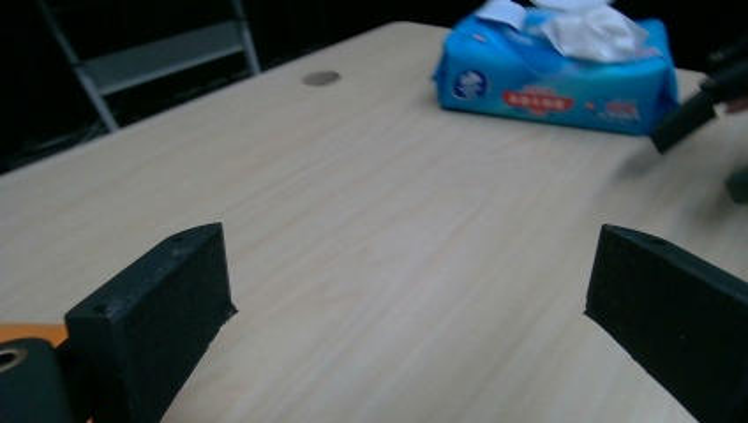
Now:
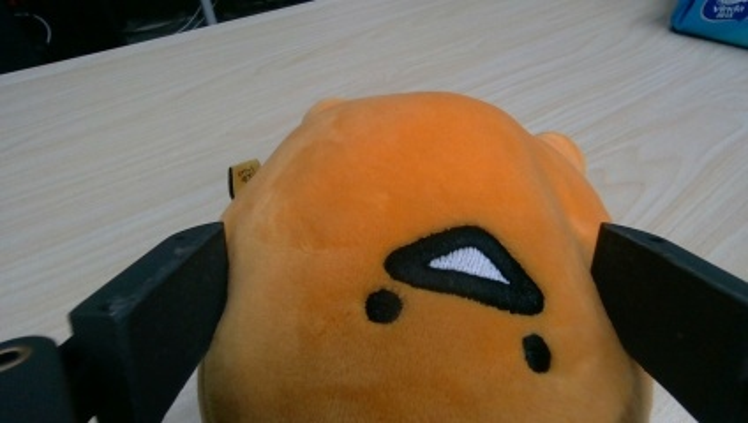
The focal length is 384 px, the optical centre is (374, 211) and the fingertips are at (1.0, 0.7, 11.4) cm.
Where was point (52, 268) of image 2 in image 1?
out of view
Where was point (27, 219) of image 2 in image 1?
out of view
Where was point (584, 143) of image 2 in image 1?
[318, 255]
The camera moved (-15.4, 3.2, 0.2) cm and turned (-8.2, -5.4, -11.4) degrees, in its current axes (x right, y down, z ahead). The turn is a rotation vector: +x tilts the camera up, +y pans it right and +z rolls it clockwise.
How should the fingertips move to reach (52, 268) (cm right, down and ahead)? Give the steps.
In image 1: out of view, so can't triangulate
Depth by eye ≈ 19.0 cm
Right of the camera ≈ -16.1 cm
Down from the camera ≈ 2.9 cm
From the fingertips = (right, down, depth) - fingertips = (-16.1, 2.9, 19.0) - (1.0, 0.7, 11.4) = (-17.1, 2.2, 7.6) cm
Between the fingers? no
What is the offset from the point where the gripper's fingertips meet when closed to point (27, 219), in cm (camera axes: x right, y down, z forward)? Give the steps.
In image 1: out of view, so can't triangulate
Depth by eye ≈ 21.2 cm
Right of the camera ≈ -19.4 cm
Down from the camera ≈ 0.4 cm
From the fingertips = (right, down, depth) - fingertips = (-19.4, 0.4, 21.2) - (1.0, 0.7, 11.4) = (-20.4, -0.3, 9.8) cm
Between the fingers? no
